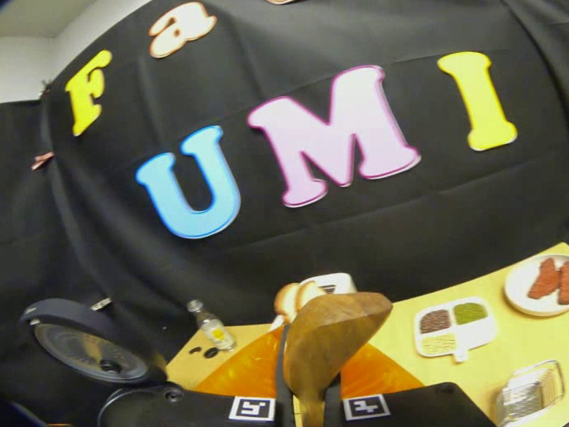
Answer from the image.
(1) Measured from the camera, is the spot at 438,324 farther than the spot at 489,265? Write 1 for yes and 0 for no.
Solution: 0
(2) So how far away from us is the spot at 441,136 in this picture? Give it in m. Digits only.
Solution: 0.552
(3) how far apart the spot at 380,148 and the spot at 441,136
Give it in m. Digits only.
Solution: 0.167
(4) Out of the spot at 380,148 and the spot at 150,202, which one is the farther away?
Solution: spot at 150,202
